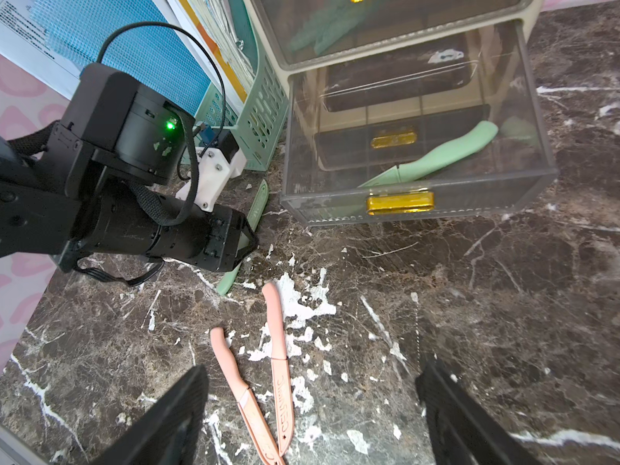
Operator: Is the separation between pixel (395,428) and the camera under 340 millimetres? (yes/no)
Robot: yes
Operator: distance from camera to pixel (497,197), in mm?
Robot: 190 millimetres
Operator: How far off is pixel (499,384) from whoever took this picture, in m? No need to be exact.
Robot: 0.24 metres
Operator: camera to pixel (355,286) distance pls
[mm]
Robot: 312 millimetres
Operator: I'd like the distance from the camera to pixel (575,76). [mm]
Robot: 319 millimetres
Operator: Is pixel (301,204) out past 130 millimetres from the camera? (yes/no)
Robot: yes
